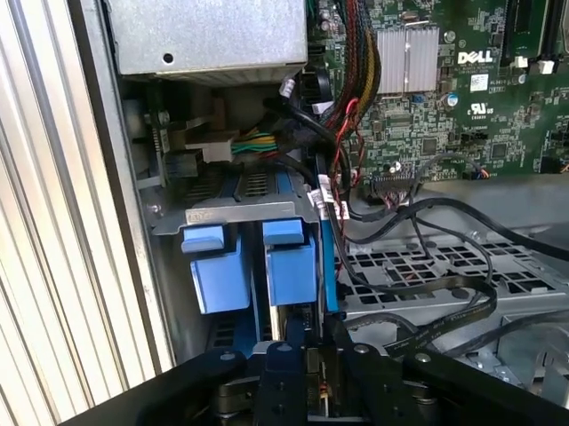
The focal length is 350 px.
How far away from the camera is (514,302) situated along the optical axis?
0.230m

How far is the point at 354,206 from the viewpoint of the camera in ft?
0.970

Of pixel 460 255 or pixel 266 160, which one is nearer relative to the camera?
pixel 266 160

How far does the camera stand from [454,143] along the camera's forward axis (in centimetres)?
27.8

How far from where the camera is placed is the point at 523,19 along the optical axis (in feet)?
0.778

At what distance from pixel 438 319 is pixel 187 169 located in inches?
7.12

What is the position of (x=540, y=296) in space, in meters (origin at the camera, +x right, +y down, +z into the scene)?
(0.170, 0.053, 0.231)

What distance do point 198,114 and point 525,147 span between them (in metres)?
0.261

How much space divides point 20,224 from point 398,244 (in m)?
0.325

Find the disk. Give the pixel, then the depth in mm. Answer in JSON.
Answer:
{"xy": [293, 265], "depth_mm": 150}

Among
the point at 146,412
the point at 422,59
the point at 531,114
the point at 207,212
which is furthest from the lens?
the point at 531,114

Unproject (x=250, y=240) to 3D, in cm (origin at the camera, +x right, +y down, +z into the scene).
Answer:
(-1.6, 1.0, 16.3)

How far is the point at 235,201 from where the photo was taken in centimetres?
15.2

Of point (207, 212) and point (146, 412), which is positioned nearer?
point (146, 412)

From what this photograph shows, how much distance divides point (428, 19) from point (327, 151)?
0.417ft

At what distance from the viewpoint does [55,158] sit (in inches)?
10.86

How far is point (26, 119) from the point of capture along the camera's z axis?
0.871 feet

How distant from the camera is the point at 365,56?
0.622 ft
